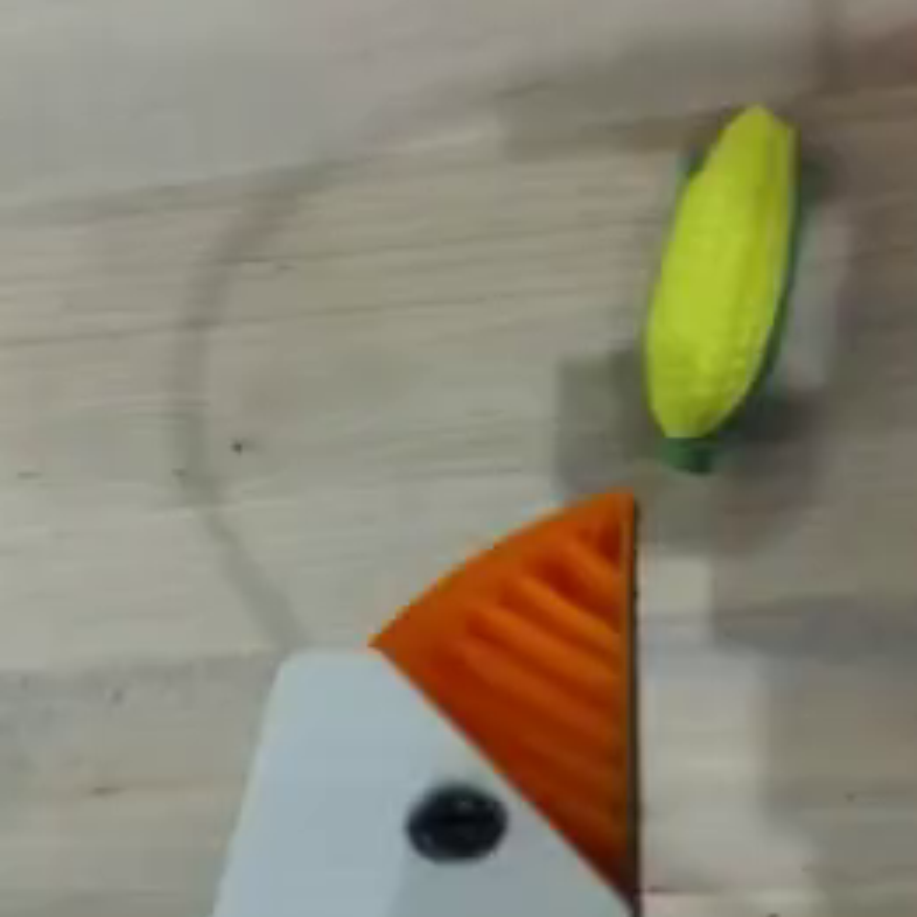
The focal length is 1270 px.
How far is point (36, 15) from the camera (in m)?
0.361
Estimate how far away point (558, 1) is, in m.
0.350
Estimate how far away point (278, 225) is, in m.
0.365
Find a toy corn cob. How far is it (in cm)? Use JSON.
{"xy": [729, 243], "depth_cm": 29.5}
